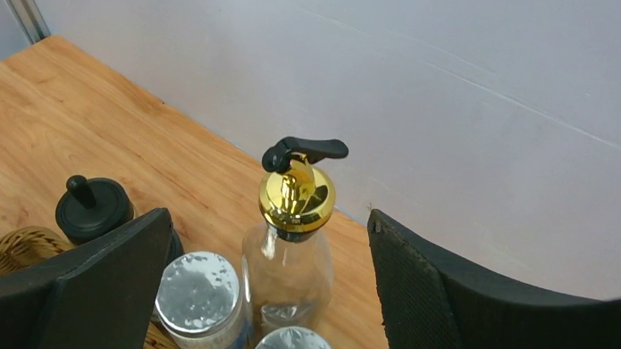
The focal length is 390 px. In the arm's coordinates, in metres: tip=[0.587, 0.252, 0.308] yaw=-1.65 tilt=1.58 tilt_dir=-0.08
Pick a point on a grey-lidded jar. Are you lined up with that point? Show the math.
Grey-lidded jar: pixel (198, 300)
Going straight down, the gripper lands at: (258, 327)
Error right in the picture ≈ -0.040 m
Error up in the picture ≈ 0.016 m
Picture right, in the arm's axes = (cos(yaw), sin(yaw)) = (cos(-1.65), sin(-1.65)) = (-0.079, -0.997)
Picture up, in the arm's axes = (-sin(yaw), cos(yaw)) = (0.997, -0.079)
Move = error right × picture right + error up × picture up = -0.040 × (-0.079, -0.997) + 0.016 × (0.997, -0.079) = (0.019, 0.039) m
Goal = tip + move = (0.587, 0.252) + (0.019, 0.039) = (0.606, 0.291) m
Distance to move = √(0.019² + 0.039²) = 0.043 m
Lined up (within 0.02 m)? 0.043 ≥ 0.02, so no
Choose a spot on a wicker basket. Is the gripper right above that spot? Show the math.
Wicker basket: pixel (32, 244)
Going straight down, the gripper lands at: (258, 327)
Error right in the picture ≈ -0.225 m
Error up in the picture ≈ 0.105 m
Picture right, in the arm's axes = (cos(yaw), sin(yaw)) = (cos(-1.65), sin(-1.65)) = (-0.079, -0.997)
Picture up, in the arm's axes = (-sin(yaw), cos(yaw)) = (0.997, -0.079)
Move = error right × picture right + error up × picture up = -0.225 × (-0.079, -0.997) + 0.105 × (0.997, -0.079) = (0.122, 0.216) m
Goal = tip + move = (0.587, 0.252) + (0.122, 0.216) = (0.709, 0.468) m
Distance to move = √(0.122² + 0.216²) = 0.248 m
Lined up (within 0.02 m)? 0.248 ≥ 0.02, so no
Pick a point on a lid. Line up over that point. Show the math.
Lid: pixel (93, 210)
Going straight down, the gripper lands at: (258, 327)
Error right in the picture ≈ -0.148 m
Error up in the picture ≈ 0.107 m
Picture right, in the arm's axes = (cos(yaw), sin(yaw)) = (cos(-1.65), sin(-1.65)) = (-0.079, -0.997)
Picture up, in the arm's axes = (-sin(yaw), cos(yaw)) = (0.997, -0.079)
Move = error right × picture right + error up × picture up = -0.148 × (-0.079, -0.997) + 0.107 × (0.997, -0.079) = (0.118, 0.139) m
Goal = tip + move = (0.587, 0.252) + (0.118, 0.139) = (0.705, 0.391) m
Distance to move = √(0.118² + 0.139²) = 0.182 m
Lined up to begin with (within 0.02 m)? 0.182 ≥ 0.02, so no
